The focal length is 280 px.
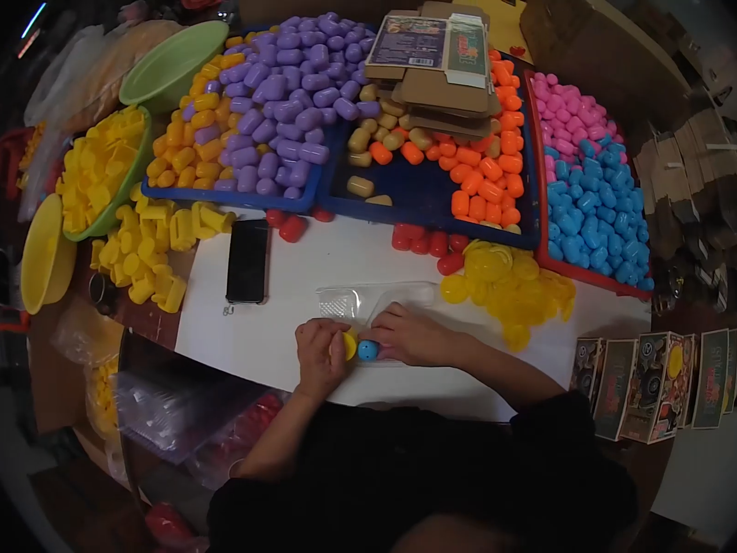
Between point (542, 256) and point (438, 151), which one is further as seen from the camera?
point (438, 151)

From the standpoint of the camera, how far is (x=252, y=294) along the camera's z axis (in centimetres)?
44.6

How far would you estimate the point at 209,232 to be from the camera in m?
0.467

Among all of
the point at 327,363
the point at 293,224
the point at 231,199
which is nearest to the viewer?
the point at 327,363

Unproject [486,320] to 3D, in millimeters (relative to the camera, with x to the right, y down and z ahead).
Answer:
(197, 74, 444)

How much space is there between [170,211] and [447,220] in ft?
1.683

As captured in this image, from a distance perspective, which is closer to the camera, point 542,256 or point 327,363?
point 327,363

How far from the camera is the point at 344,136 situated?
44.4cm

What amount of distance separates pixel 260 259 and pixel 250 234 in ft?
0.166

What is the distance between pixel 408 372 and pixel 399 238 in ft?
0.710

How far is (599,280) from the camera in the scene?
1.335ft

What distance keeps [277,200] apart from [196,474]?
3.338 ft

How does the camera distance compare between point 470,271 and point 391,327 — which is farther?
point 470,271

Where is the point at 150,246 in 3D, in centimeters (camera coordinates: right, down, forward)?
(-40.8, -5.5, 41.0)

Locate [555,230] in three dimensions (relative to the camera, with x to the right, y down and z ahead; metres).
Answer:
(0.329, -0.083, 0.418)

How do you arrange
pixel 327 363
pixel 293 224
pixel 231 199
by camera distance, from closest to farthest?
pixel 327 363 → pixel 231 199 → pixel 293 224

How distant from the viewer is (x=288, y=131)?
1.300 ft

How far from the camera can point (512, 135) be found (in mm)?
420

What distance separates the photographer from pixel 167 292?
413 mm

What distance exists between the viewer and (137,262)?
39.8cm

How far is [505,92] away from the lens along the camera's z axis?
1.422ft

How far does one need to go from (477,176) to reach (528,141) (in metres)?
0.145

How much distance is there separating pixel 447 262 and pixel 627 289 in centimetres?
40.3
